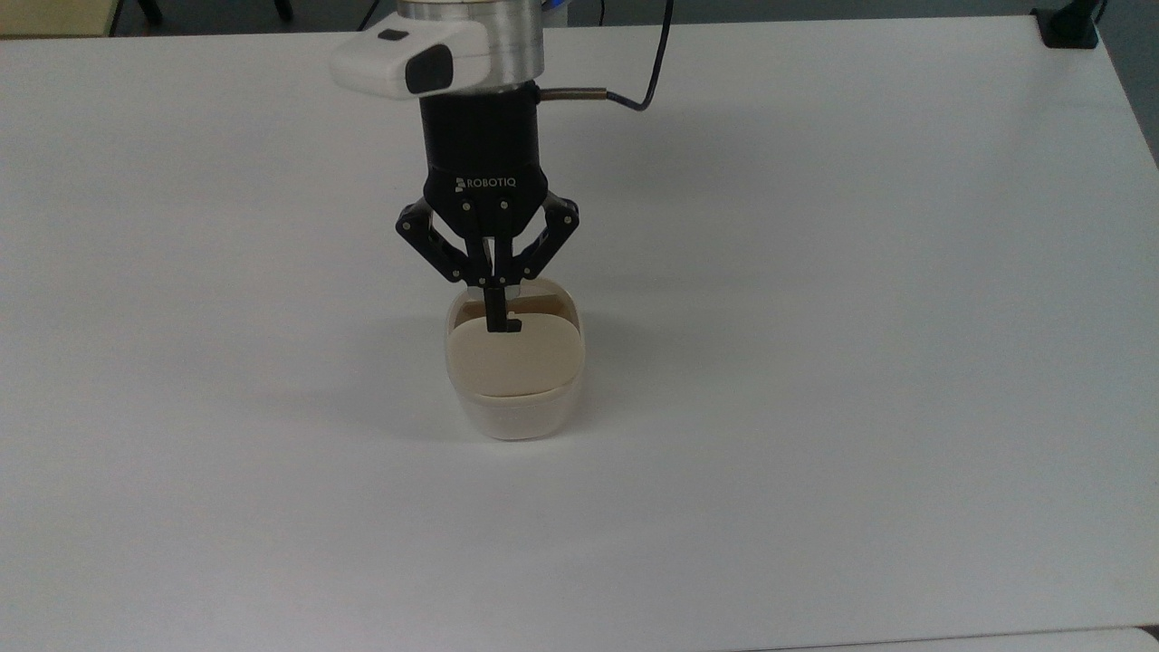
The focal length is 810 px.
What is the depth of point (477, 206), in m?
0.545
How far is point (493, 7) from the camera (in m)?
0.458
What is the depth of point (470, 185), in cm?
53.8
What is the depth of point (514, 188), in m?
0.540
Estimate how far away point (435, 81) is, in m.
0.455
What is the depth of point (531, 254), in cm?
56.2
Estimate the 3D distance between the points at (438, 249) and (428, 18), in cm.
15.7
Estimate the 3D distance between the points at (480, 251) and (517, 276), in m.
0.035
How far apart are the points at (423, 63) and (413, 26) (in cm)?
3.1
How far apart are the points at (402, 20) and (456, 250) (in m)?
0.166
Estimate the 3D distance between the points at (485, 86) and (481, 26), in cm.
4.0
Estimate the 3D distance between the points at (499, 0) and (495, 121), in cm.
7.0
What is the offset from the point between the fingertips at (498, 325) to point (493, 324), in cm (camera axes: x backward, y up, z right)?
0.7, 0.1, -0.3
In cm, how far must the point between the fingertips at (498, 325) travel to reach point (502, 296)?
3.2
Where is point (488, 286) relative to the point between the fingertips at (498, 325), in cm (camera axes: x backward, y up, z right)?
2.4, 2.8, -0.5
